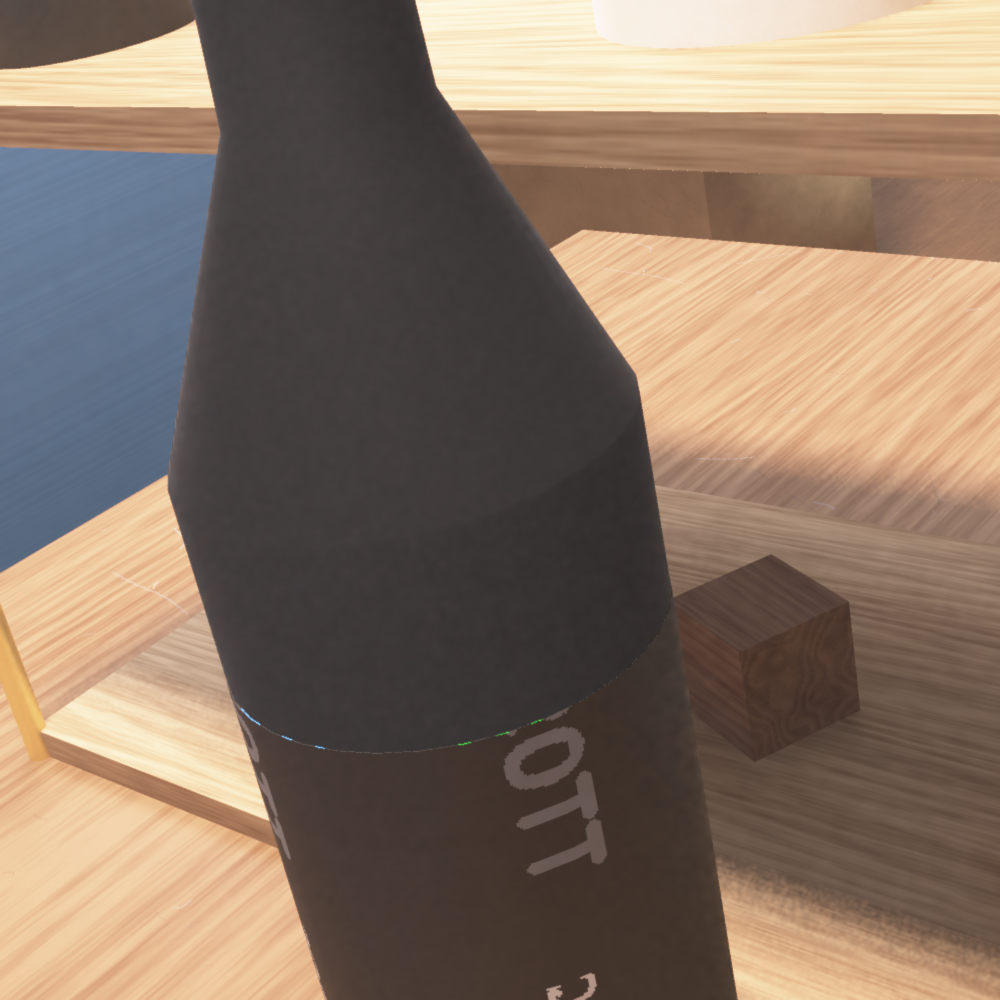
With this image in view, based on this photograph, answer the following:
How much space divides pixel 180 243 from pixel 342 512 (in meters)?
0.629

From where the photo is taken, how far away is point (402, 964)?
268mm

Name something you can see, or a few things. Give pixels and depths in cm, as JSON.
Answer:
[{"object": "cube", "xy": [767, 656], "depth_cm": 44.5}]

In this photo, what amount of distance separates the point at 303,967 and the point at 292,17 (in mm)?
283

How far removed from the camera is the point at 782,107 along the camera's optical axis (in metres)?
0.266

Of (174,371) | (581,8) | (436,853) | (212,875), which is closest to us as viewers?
(436,853)

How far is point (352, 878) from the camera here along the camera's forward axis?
263 millimetres

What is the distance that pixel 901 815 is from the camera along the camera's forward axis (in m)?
0.426

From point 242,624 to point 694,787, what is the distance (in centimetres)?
8.5

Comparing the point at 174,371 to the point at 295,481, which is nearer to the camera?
the point at 295,481

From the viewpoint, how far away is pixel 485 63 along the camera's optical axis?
33.5 centimetres

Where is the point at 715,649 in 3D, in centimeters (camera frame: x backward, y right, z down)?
(-45.3, 5.9, 4.1)

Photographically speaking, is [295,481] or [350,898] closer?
[295,481]

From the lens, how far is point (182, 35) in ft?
1.417

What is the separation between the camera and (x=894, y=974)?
0.378 metres

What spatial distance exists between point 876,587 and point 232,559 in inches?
12.76

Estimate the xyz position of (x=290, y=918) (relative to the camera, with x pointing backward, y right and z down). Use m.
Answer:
(-0.450, -0.057, 0.114)

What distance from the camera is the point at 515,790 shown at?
25.0 cm
